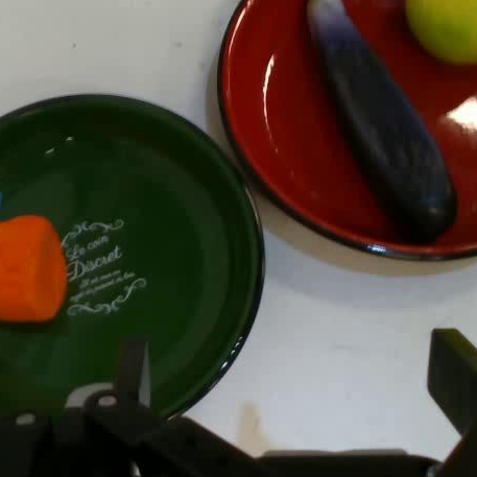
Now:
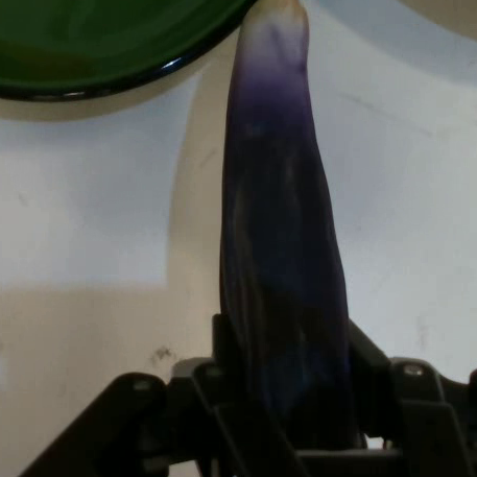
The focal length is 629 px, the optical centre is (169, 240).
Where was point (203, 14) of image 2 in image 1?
[220, 324]
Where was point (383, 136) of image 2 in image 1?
[374, 362]
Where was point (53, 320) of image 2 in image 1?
out of view
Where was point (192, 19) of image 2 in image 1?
[214, 330]
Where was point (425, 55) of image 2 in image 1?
[377, 295]
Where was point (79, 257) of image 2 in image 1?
out of view
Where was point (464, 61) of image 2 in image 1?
[405, 289]
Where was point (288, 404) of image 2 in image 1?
out of view
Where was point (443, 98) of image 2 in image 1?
[402, 321]
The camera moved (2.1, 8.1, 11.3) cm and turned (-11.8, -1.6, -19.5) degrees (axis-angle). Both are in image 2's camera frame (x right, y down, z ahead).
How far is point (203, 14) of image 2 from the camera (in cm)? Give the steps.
In image 1: (220, 324)
Lens distortion: small
Without the rotation = (220, 324) rotated by (11.8, 1.6, 19.5) degrees = (228, 211)
Parallax in y = 211 - 14 = 197 px
Pixels from centre = 211 - 240 = -29 px
Depth = (focal length * move down - pixels from centre * move ahead) / parallax = (629 * 8.1 - (-29) * 11.3) / 197 = (5094.9 - (-327.7)) / 197 = 5422.6 / 197 = 27.5 cm
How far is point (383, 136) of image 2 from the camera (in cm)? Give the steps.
In image 1: (374, 362)
Lens distortion: small
Without the rotation = (374, 362) rotated by (11.8, 1.6, 19.5) degrees = (357, 297)
Parallax in y = 297 - 136 = 161 px
Pixels from centre = 297 - 240 = 57 px
Depth = (focal length * move down - pixels from centre * move ahead) / parallax = (629 * 8.1 - 57 * 11.3) / 161 = (5094.9 - 644.1) / 161 = 4450.8 / 161 = 27.6 cm
